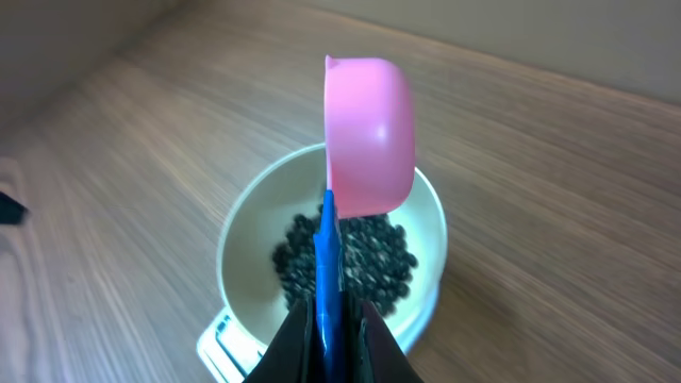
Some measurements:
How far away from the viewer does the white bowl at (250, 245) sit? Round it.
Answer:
11 inches
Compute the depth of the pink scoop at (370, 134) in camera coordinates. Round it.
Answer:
5 inches
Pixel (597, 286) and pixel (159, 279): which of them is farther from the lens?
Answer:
Pixel (159, 279)
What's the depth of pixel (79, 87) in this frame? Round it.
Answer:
27 inches
